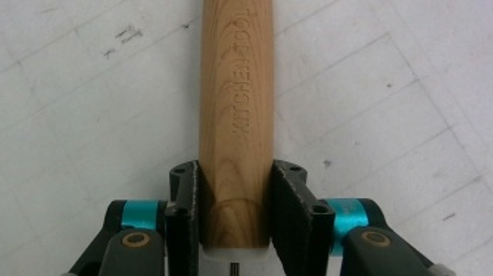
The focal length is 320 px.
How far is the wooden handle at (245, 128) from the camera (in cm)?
8.9
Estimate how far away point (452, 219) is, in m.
0.107
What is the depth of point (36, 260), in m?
0.111
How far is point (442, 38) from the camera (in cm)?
11.1
